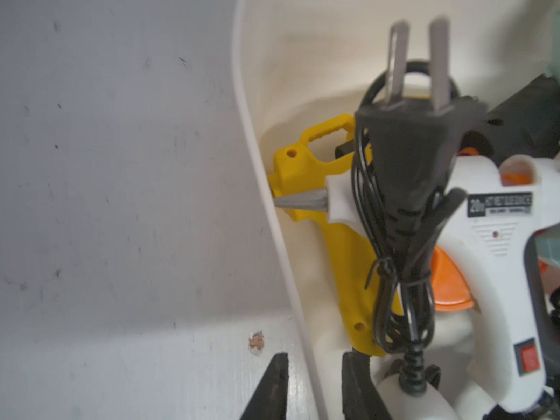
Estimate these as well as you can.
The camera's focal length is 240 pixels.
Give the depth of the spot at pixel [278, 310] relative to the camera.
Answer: approximately 138 millimeters
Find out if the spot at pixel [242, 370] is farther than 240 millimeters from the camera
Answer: no
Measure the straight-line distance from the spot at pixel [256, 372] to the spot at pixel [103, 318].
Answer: approximately 87 millimeters
